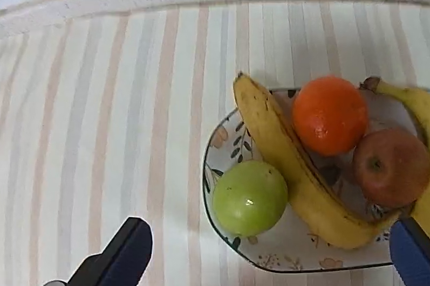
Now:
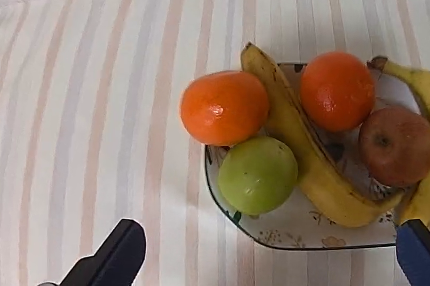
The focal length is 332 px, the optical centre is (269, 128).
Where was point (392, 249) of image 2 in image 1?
[389, 267]
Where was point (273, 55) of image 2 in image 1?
[266, 81]
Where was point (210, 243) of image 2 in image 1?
[212, 268]
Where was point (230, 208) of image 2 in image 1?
[228, 234]
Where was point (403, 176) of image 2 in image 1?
[398, 197]
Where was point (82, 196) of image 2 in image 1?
[88, 224]
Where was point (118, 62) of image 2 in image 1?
[116, 92]
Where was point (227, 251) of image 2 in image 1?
[229, 275]
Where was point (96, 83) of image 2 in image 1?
[97, 114]
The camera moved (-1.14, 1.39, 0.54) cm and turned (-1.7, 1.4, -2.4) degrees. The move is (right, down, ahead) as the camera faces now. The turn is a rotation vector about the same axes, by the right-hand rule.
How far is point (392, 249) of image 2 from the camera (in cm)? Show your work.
In image 1: (389, 267)
Lens distortion: too large to triangulate
Estimated depth ~ 26.7 cm
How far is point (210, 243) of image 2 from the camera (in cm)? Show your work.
In image 1: (212, 268)
Lens distortion: too large to triangulate
Estimated depth ~ 26.4 cm
